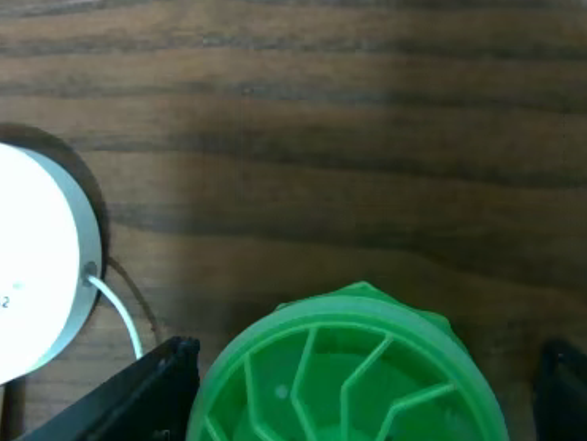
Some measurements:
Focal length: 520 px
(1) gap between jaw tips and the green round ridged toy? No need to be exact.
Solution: I estimate 2 centimeters.
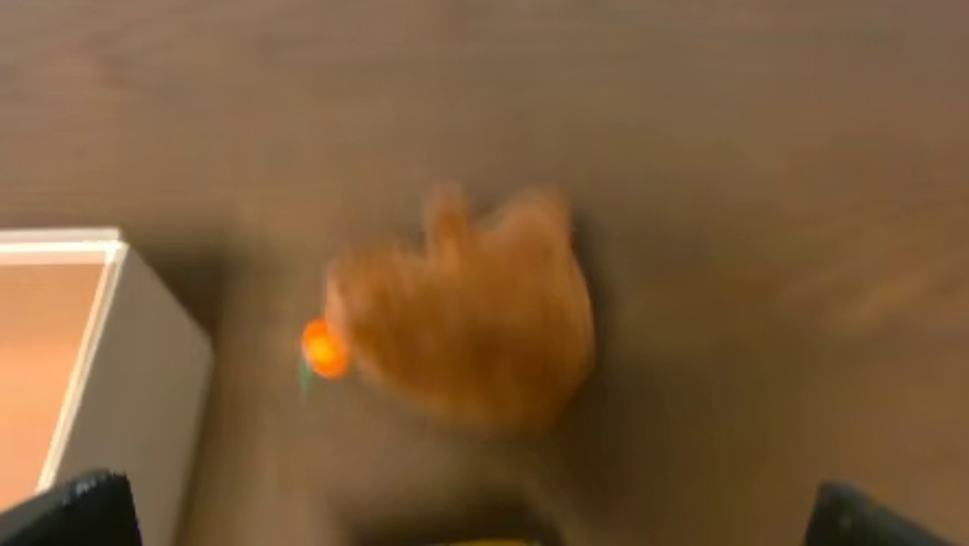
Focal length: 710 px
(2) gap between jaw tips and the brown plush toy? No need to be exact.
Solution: I estimate 18 centimeters.
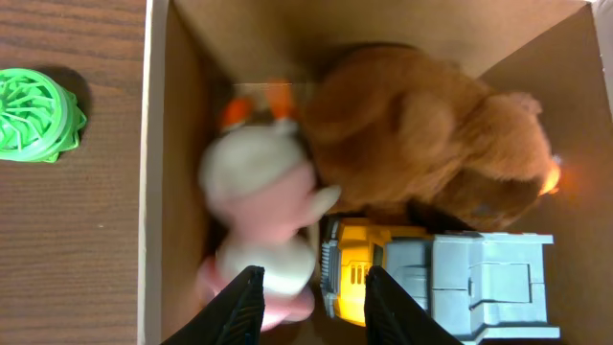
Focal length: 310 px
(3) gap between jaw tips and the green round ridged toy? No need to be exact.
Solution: I estimate 17 centimeters.
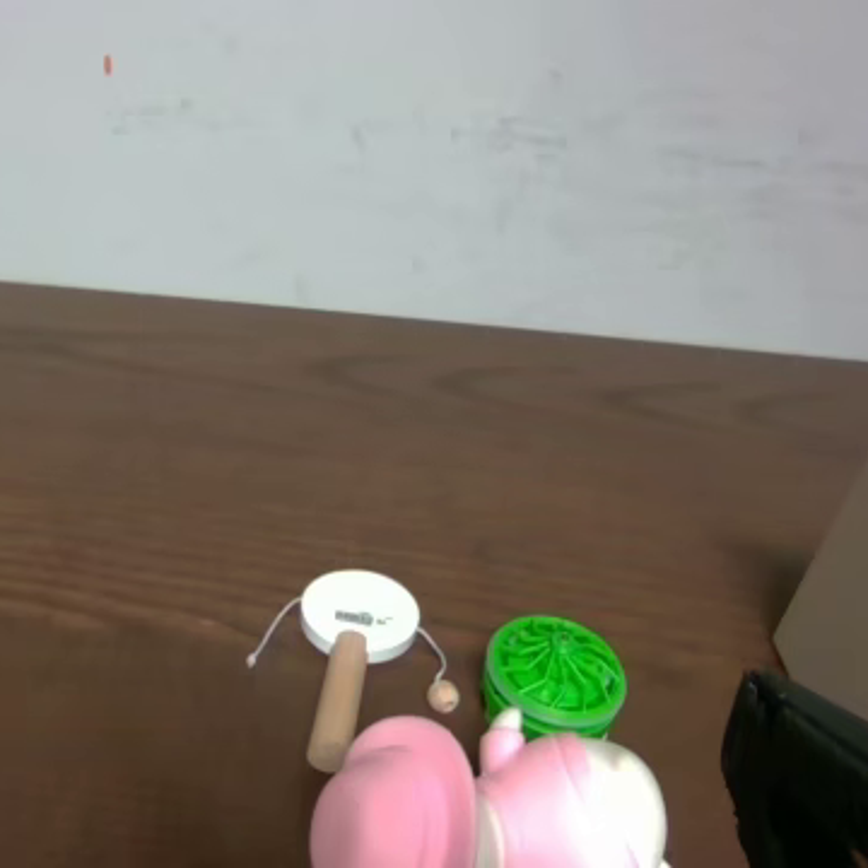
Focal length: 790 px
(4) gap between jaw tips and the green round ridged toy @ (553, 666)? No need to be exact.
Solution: I estimate 22 centimeters.
